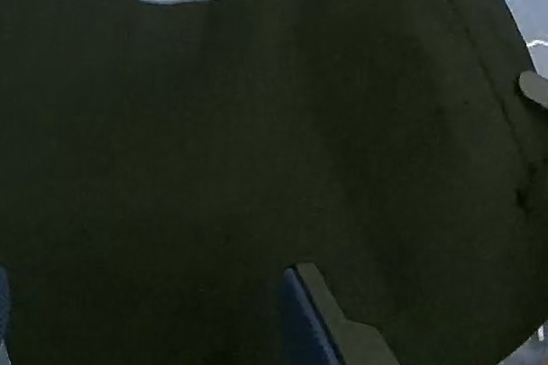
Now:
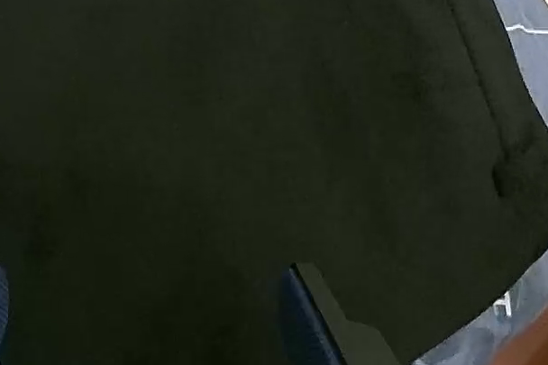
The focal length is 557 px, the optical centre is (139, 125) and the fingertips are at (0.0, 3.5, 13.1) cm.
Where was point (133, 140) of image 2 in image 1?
[156, 209]
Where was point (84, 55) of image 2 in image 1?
[104, 128]
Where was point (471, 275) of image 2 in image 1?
[500, 306]
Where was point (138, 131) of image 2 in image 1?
[160, 200]
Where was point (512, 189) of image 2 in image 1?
[539, 210]
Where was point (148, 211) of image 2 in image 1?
[172, 277]
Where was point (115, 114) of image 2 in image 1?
[137, 184]
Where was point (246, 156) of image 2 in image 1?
[267, 216]
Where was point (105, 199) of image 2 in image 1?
[130, 269]
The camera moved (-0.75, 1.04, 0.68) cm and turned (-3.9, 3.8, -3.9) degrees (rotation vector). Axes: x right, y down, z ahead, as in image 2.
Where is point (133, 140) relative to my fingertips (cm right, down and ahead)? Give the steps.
Match in image 1: (156, 209)
Lens distortion: small
With the camera's turn undone = (156, 209) rotated by (3.9, -3.8, 3.9) degrees = (115, 170)
Shift in y = 170 - 140 = 30 px
Pixels from centre = 170 - 125 = 45 px
Depth = (focal length * move down - pixels from centre * move ahead) / shift = (557 * 1.04 - 45 * 0.68) / 30 = (579.28 - 30.6) / 30 = 548.68 / 30 = 18.3 cm
Right of the camera = (x - centre x) * depth / focal length = (133 - 139) * 18.3 / 557 = -0.2 cm
Down from the camera = (y - centre y) * depth / focal length = (140 - 125) * 18.3 / 557 = 0.5 cm
Offset = (right, down, depth) - fingertips = (-0.2, 0.5, 18.3) - (0.0, 3.5, 13.1) = (-0.2, -3.0, 5.2) cm
Between the fingers? no
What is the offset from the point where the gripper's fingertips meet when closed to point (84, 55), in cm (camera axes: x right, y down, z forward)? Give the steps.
Match in image 1: (104, 128)
Lens distortion: small
With the camera's turn undone = (104, 128) rotated by (3.9, -3.8, 3.9) degrees = (68, 86)
Shift in y = 86 - 55 = 31 px
Pixels from centre = 86 - 125 = -39 px
Depth = (focal length * move down - pixels from centre * move ahead) / shift = (557 * 1.04 - (-39) * 0.68) / 31 = (579.28 - (-26.52)) / 31 = 605.8 / 31 = 19.5 cm
Right of the camera = (x - centre x) * depth / focal length = (84 - 139) * 19.5 / 557 = -1.9 cm
Down from the camera = (y - centre y) * depth / focal length = (55 - 125) * 19.5 / 557 = -2.5 cm
Offset = (right, down, depth) - fingertips = (-1.9, -2.5, 19.5) - (0.0, 3.5, 13.1) = (-1.9, -6.0, 6.4) cm
Between the fingers? no
